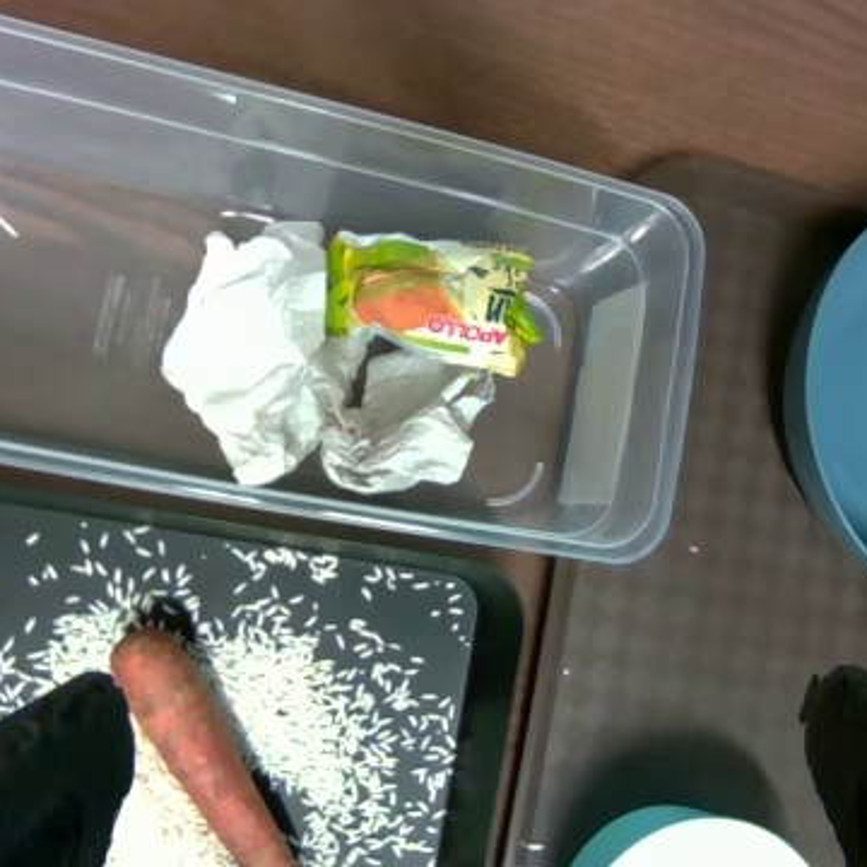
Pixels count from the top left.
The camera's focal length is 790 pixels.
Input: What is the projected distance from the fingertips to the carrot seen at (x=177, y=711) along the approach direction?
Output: 14.7 centimetres
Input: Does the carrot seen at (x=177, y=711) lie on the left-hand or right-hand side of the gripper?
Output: left
